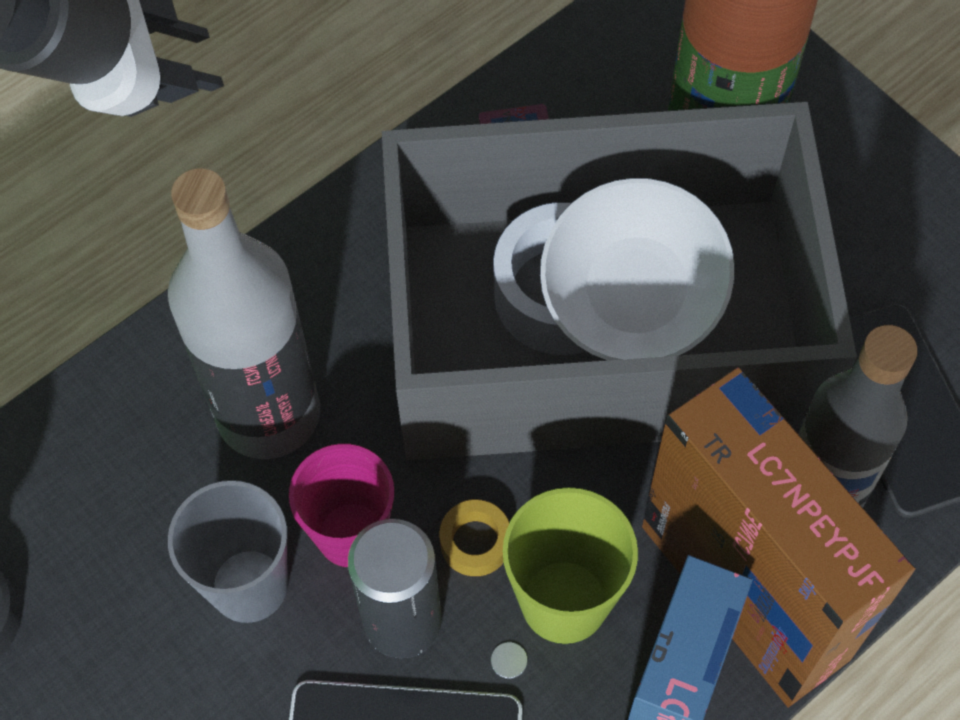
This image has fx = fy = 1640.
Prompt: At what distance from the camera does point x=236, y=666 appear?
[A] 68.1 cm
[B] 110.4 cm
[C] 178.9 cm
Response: [B]

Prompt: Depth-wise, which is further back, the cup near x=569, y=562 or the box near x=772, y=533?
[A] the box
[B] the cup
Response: [B]

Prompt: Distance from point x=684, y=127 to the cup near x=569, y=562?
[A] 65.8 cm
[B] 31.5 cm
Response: [B]

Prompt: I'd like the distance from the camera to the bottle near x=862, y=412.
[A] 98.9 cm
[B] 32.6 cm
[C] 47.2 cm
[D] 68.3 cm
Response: [A]

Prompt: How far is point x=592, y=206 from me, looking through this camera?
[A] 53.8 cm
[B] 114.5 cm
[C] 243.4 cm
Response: [B]

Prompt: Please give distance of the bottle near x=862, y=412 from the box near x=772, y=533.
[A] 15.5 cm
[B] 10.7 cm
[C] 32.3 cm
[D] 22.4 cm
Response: [B]

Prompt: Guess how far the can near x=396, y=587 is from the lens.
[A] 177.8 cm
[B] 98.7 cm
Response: [B]

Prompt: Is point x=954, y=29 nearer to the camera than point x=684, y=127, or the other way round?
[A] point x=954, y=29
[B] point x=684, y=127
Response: [B]

